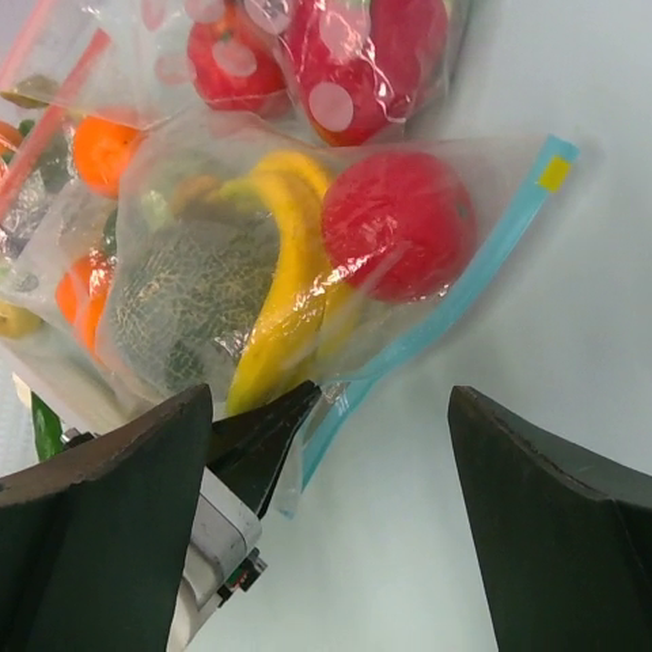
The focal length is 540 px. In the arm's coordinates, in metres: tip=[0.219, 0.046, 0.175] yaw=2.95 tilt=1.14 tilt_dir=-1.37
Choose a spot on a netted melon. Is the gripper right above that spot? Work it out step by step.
Netted melon: pixel (192, 285)
Going straight down, the gripper lands at: (554, 372)
Gap right in the image ≈ -0.156 m
Gap up in the image ≈ 0.048 m
Image right, in the arm's axes = (cos(yaw), sin(yaw)) = (cos(2.95), sin(2.95)) = (-0.982, 0.190)
Image up, in the arm's axes = (-sin(yaw), cos(yaw)) = (-0.190, -0.982)
Move = gap right * image right + gap up * image up = -0.156 * (-0.982, 0.190) + 0.048 * (-0.190, -0.982) = (0.144, -0.077) m
Goal = tip + move = (0.219, 0.046) + (0.144, -0.077) = (0.363, -0.031) m
Length of the move = sqrt(0.144^2 + (-0.077)^2) = 0.163 m
Lined up (within 0.02 m)? 0.163 >= 0.02, so no
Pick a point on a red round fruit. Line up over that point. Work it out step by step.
Red round fruit: pixel (239, 78)
Going straight down, the gripper lands at: (554, 372)
Gap right in the image ≈ -0.155 m
Gap up in the image ≈ 0.183 m
Image right, in the arm's axes = (cos(yaw), sin(yaw)) = (cos(2.95), sin(2.95)) = (-0.982, 0.190)
Image up, in the arm's axes = (-sin(yaw), cos(yaw)) = (-0.190, -0.982)
Move = gap right * image right + gap up * image up = -0.155 * (-0.982, 0.190) + 0.183 * (-0.190, -0.982) = (0.117, -0.209) m
Goal = tip + move = (0.219, 0.046) + (0.117, -0.209) = (0.336, -0.163) m
Length of the move = sqrt(0.117^2 + (-0.209)^2) = 0.240 m
Lined up before the move (within 0.02 m)? 0.240 >= 0.02, so no
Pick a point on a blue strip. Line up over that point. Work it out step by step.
Blue strip: pixel (530, 197)
Going straight down, the gripper lands at: (554, 372)
Gap right in the image ≈ 0.002 m
Gap up in the image ≈ 0.086 m
Image right, in the arm's axes = (cos(yaw), sin(yaw)) = (cos(2.95), sin(2.95)) = (-0.982, 0.190)
Image up, in the arm's axes = (-sin(yaw), cos(yaw)) = (-0.190, -0.982)
Move = gap right * image right + gap up * image up = 0.002 * (-0.982, 0.190) + 0.086 * (-0.190, -0.982) = (-0.018, -0.084) m
Goal = tip + move = (0.219, 0.046) + (-0.018, -0.084) = (0.201, -0.038) m
Length of the move = sqrt((-0.018)^2 + (-0.084)^2) = 0.086 m
Lined up before the move (within 0.02 m)? 0.086 >= 0.02, so no
